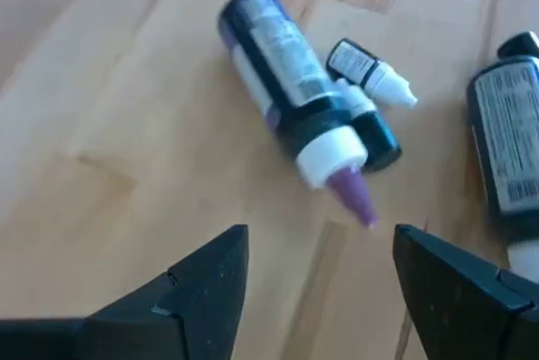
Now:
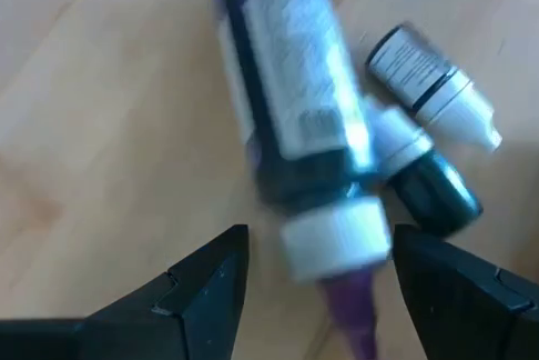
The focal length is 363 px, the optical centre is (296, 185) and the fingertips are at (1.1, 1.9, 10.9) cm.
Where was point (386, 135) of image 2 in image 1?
[346, 99]
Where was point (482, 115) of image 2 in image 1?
[402, 83]
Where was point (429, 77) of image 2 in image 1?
[366, 65]
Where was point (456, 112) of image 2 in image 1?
[385, 84]
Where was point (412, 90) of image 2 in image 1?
[357, 75]
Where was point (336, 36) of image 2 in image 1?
[308, 45]
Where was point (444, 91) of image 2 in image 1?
[376, 73]
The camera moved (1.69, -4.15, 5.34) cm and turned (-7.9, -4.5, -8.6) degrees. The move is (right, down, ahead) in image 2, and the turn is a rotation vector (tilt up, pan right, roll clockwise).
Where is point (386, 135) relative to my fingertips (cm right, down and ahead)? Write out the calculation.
In image 1: (346, 99)
Lens distortion: small
Without the rotation = (346, 99) rotated by (7.9, 4.5, 8.6) degrees = (395, 54)
Shift in y = 54 - 135 = -81 px
Pixels from centre = 54 - 185 = -131 px
Depth = (focal length × move down - pixels from centre × move ahead) / shift = (363 × (-4.15) - (-131) × 5.34) / (-81) = (-1506.45 - (-699.54)) / (-81) = -806.91 / (-81) = 10.0 cm
Right of the camera = (x - centre x) × depth / focal length = (386 - 296) × 10.0 / 363 = 2.5 cm
Down from the camera = (y - centre y) × depth / focal length = (135 - 185) × 10.0 / 363 = -1.4 cm
From the fingertips = (right, down, depth) - fingertips = (2.5, -1.4, 10.0) - (1.1, 1.9, 10.9) = (1.4, -3.3, -0.9) cm
Would closing now pinch that exact spot? no
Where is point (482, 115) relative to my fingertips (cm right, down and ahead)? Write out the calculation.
In image 1: (402, 83)
Lens distortion: small
Without the rotation = (402, 83) rotated by (7.9, 4.5, 8.6) degrees = (459, 44)
Shift in y = 44 - 115 = -71 px
Pixels from centre = 44 - 185 = -141 px
Depth = (focal length × move down - pixels from centre × move ahead) / shift = (363 × (-4.15) - (-141) × 5.34) / (-71) = (-1506.45 - (-752.94)) / (-71) = -753.51 / (-71) = 10.6 cm
Right of the camera = (x - centre x) × depth / focal length = (482 - 296) × 10.6 / 363 = 5.4 cm
Down from the camera = (y - centre y) × depth / focal length = (115 - 185) × 10.6 / 363 = -2.0 cm
From the fingertips = (right, down, depth) - fingertips = (5.4, -2.0, 10.6) - (1.1, 1.9, 10.9) = (4.3, -3.9, -0.3) cm
Would closing now pinch that exact spot? no
